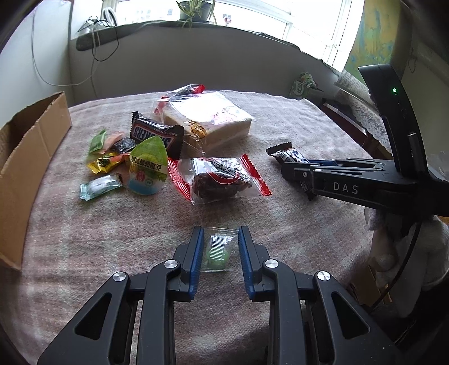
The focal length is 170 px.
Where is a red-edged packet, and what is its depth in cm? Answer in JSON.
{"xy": [211, 179], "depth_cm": 12.9}
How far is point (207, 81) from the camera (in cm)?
67.0
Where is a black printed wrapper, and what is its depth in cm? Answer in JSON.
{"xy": [144, 128], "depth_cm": 16.8}
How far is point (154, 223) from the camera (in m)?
0.128
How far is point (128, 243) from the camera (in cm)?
11.2
